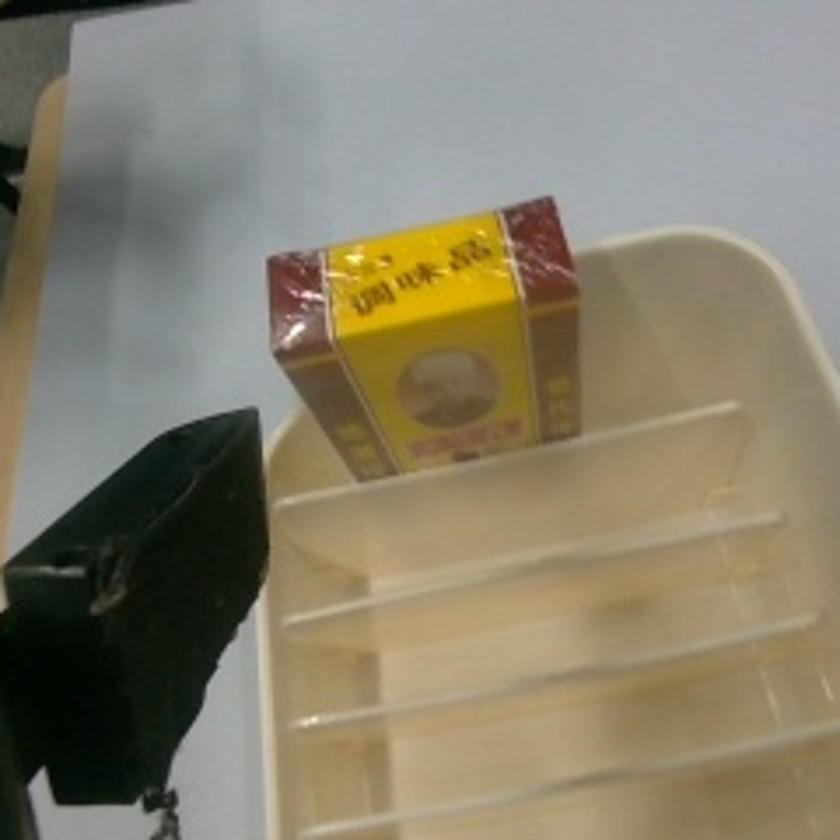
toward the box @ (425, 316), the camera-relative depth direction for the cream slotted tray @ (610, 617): closer
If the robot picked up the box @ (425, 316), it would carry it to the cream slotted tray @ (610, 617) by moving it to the right in the frame.
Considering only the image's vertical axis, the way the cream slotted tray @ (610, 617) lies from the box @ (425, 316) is down.
